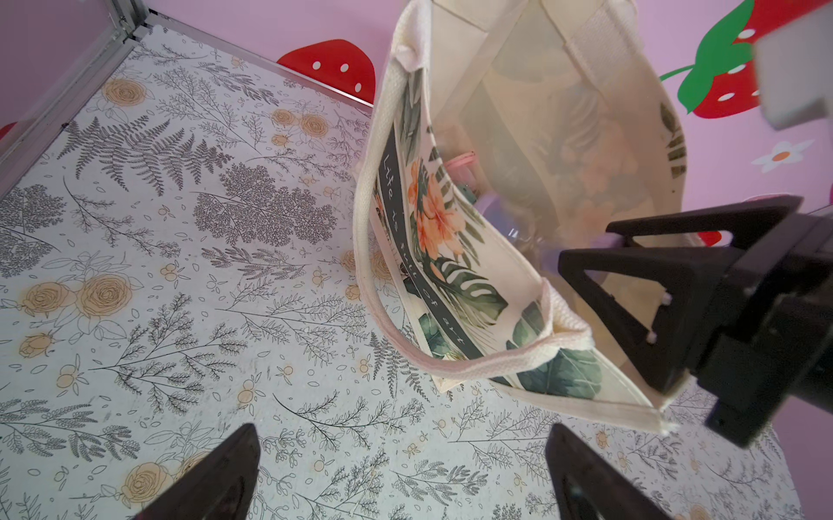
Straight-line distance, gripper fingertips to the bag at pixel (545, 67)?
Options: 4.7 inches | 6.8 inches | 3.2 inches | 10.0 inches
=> 10.0 inches
